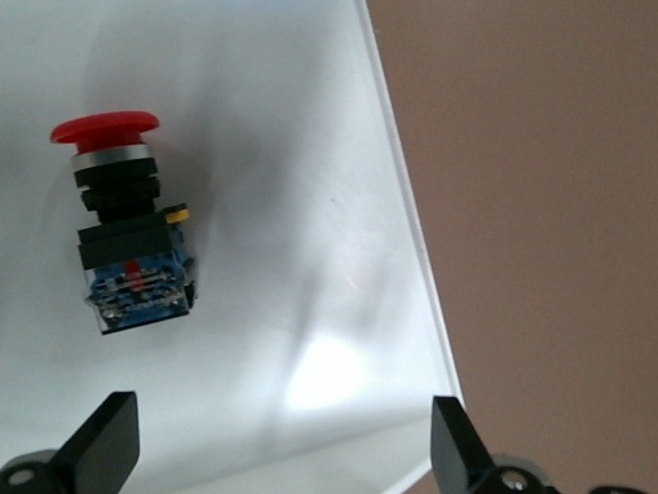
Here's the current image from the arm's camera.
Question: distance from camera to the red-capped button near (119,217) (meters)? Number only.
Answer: 0.18

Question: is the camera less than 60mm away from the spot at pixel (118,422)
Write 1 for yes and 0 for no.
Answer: 0

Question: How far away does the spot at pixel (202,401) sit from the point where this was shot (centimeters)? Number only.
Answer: 22

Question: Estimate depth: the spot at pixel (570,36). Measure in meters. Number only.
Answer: 0.34

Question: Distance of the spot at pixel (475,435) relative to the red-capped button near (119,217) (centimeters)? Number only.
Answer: 14

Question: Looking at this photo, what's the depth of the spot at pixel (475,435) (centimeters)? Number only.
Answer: 13

